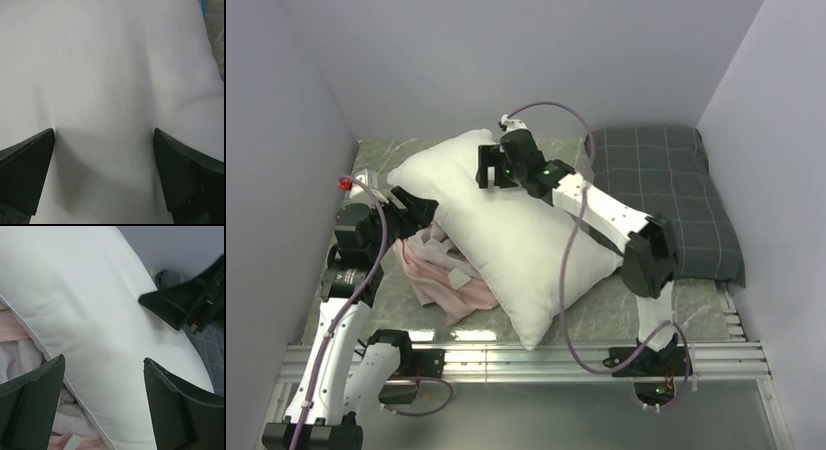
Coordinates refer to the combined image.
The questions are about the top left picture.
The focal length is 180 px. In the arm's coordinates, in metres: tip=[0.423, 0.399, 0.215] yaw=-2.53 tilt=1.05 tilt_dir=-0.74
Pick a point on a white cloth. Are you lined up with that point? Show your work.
White cloth: at (97, 69)
Where the gripper would land, going straight down: (103, 133)
Gap right in the picture ~ -0.005 m
Gap up in the picture ~ 0.054 m
Picture right, in the arm's axes = (cos(yaw), sin(yaw)) = (cos(-2.53), sin(-2.53)) = (-0.819, -0.574)
Picture up, in the arm's axes = (-sin(yaw), cos(yaw)) = (0.574, -0.819)
Move = gap right * picture right + gap up * picture up = -0.005 * (-0.819, -0.574) + 0.054 * (0.574, -0.819) = (0.035, -0.041) m
Goal = tip + move = (0.423, 0.399) + (0.035, -0.041) = (0.458, 0.358) m
Distance to move = sqrt(0.035**2 + (-0.041)**2) = 0.054 m
Lined up (within 0.02 m)? 0.054 >= 0.02, so no
